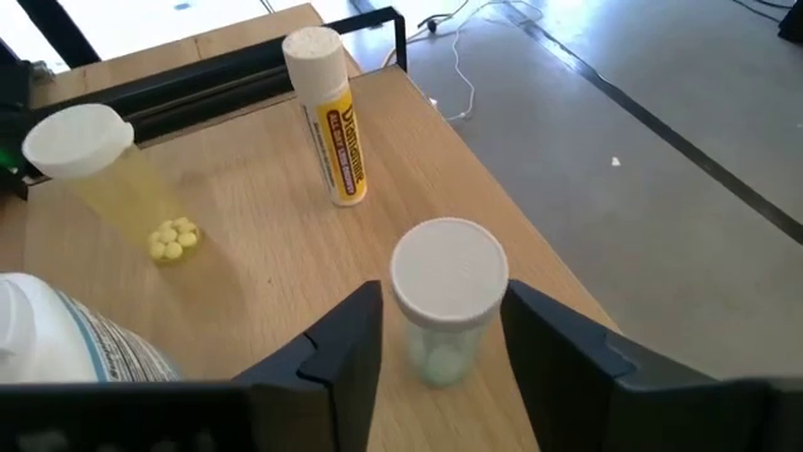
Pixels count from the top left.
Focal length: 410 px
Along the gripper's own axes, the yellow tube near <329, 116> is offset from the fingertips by 38 mm left, 42 mm up and 48 mm forward.
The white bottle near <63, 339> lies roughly 86 mm from the fingertips.
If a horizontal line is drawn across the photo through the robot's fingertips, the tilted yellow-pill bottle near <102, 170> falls above it.
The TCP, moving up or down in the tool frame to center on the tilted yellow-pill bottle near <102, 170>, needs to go 29 mm up.
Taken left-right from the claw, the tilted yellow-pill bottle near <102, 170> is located 103 mm left.
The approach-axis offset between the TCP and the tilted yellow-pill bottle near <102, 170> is 23 mm.
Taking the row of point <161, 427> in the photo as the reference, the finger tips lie above it.
